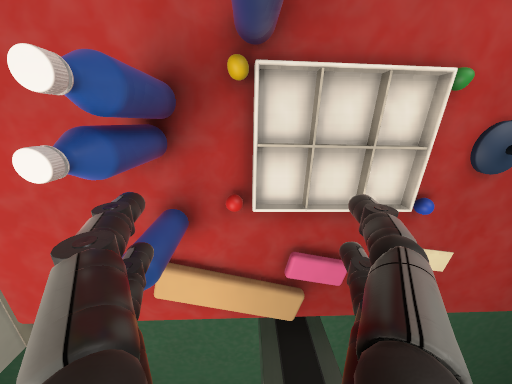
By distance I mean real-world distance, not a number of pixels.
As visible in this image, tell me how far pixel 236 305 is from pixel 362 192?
32.6cm

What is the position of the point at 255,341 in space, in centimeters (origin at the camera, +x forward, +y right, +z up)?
(160.9, -0.4, -124.2)

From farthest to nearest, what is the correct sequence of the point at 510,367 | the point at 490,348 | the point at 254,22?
the point at 510,367 → the point at 490,348 → the point at 254,22

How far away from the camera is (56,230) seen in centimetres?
34.9

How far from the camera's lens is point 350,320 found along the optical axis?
157.5cm

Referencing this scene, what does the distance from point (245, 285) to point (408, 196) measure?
1.117 feet

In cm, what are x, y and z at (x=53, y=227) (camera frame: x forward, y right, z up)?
(34.6, -36.2, -6.3)

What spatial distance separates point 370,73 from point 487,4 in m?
0.171

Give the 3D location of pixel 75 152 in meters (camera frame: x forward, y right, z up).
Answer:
(0.158, -0.147, 0.032)

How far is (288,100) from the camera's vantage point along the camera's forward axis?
28.9 cm

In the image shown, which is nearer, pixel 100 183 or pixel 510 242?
pixel 100 183

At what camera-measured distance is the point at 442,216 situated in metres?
0.375

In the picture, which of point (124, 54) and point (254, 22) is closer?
point (254, 22)

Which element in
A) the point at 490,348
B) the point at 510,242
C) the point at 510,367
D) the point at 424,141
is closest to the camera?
the point at 424,141

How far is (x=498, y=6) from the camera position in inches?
10.43

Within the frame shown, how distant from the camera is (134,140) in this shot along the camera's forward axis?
0.218m

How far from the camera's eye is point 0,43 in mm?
254

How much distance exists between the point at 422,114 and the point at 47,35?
544 mm

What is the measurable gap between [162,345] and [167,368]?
0.296m

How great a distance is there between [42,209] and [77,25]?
11.55 inches

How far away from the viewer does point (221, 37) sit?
263 millimetres

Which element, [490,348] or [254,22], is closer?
[254,22]

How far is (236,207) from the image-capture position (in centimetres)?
31.9
